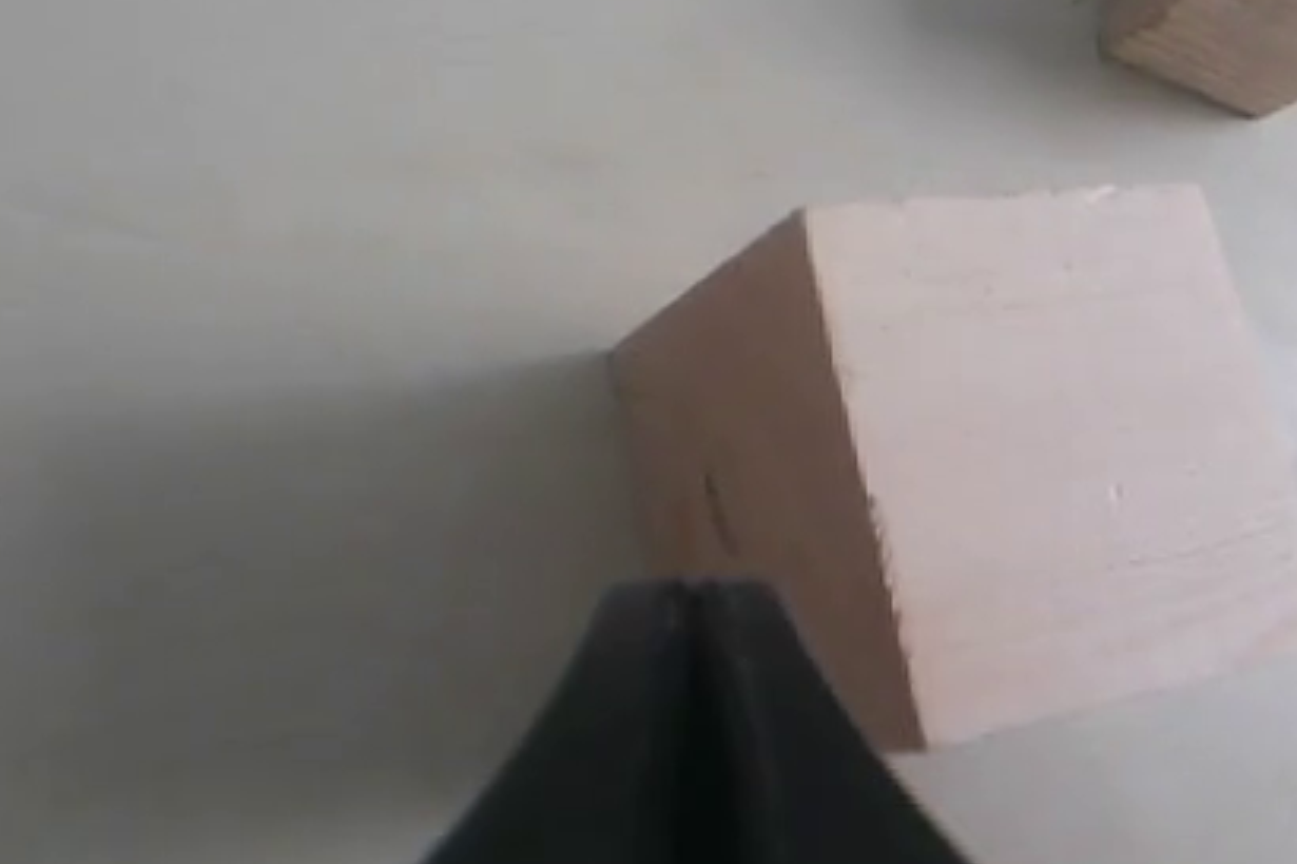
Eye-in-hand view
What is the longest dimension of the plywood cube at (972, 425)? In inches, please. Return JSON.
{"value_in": 4.3}
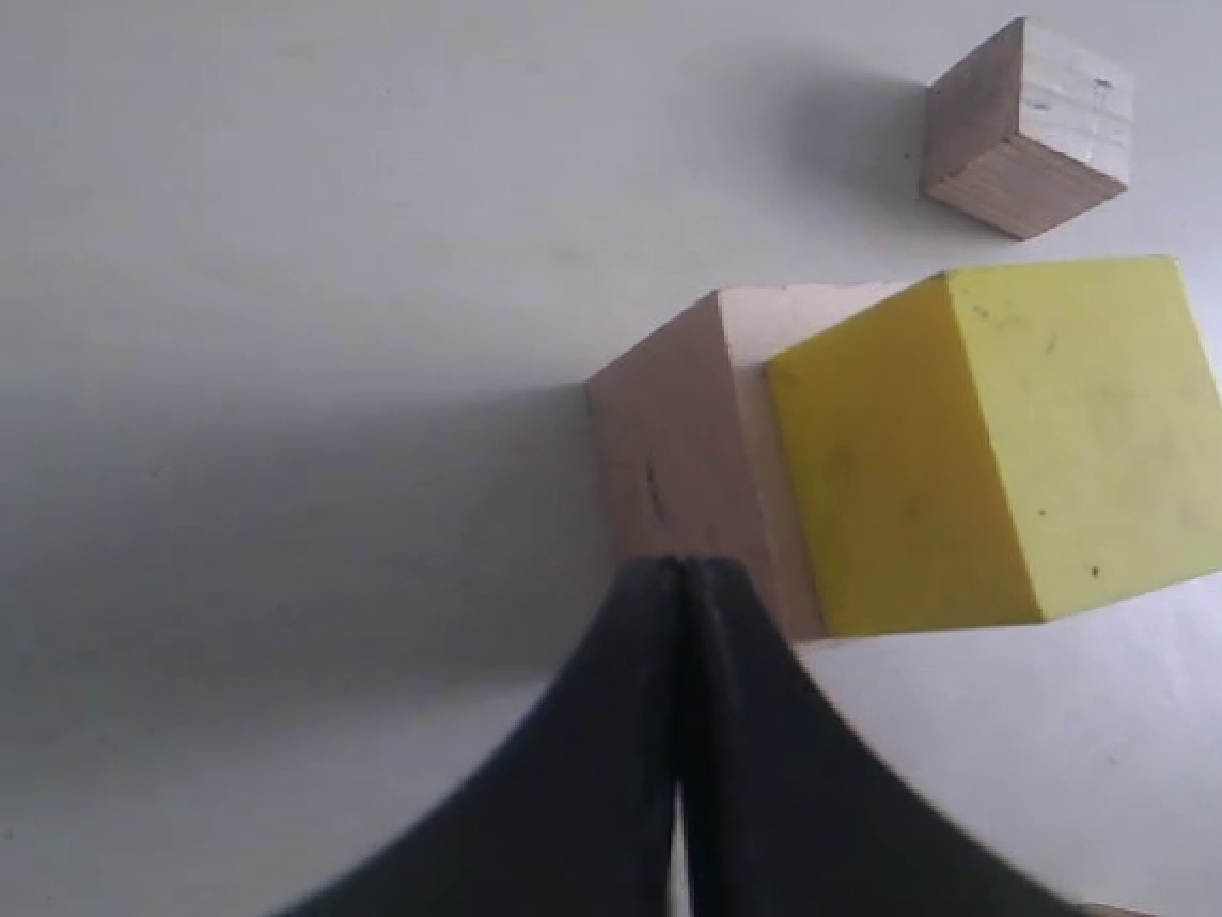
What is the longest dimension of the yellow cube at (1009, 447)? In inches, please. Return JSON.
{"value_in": 3.2}
